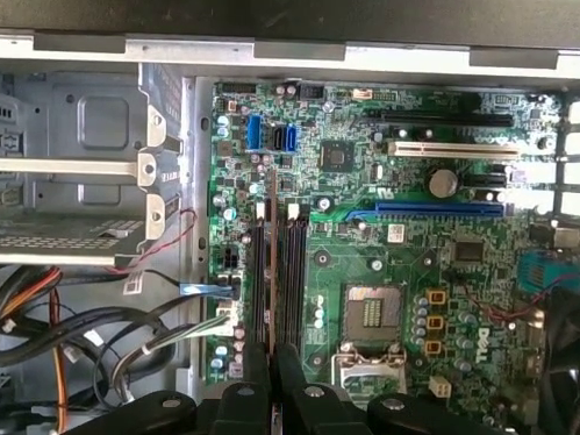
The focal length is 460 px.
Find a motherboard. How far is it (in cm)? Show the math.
Location: (377, 211)
Opposite edges: (209, 246), (561, 259)
Apparent size = √((561 - 209)² + (259 - 246)²) = 352 px
Physical size ≈ 23.7 cm
Depth = focal length · physical size / apparent size = 460 · 23.7 / 352 = 31.0 cm
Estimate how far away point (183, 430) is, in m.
0.10
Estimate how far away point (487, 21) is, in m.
0.15
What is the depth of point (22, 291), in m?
0.27
